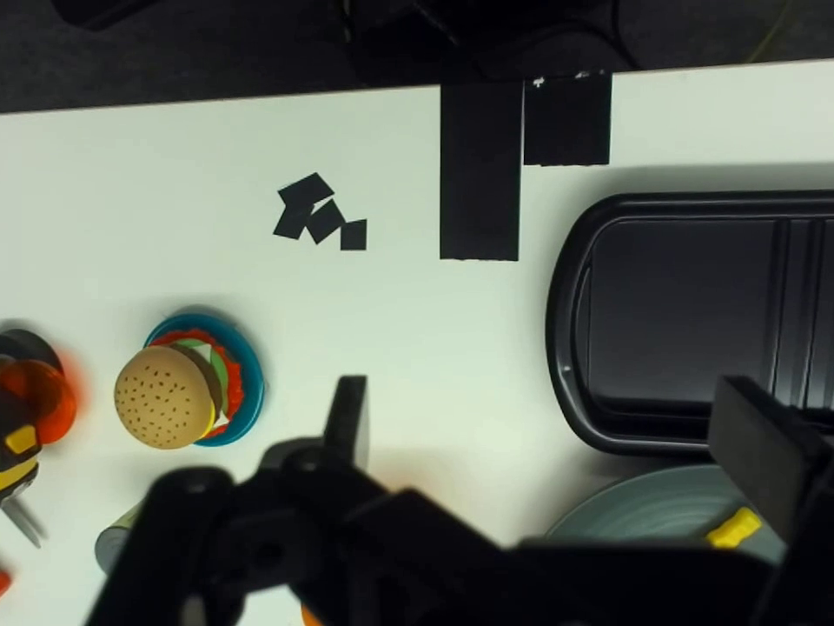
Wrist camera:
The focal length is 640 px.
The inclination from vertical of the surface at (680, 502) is 60 deg.
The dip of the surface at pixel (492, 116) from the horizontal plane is 0 deg.
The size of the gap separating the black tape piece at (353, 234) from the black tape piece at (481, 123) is 51mm.
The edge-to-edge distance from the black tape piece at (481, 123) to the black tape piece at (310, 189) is 72mm.
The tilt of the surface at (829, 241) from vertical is 88 deg.
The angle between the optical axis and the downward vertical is 17 deg.
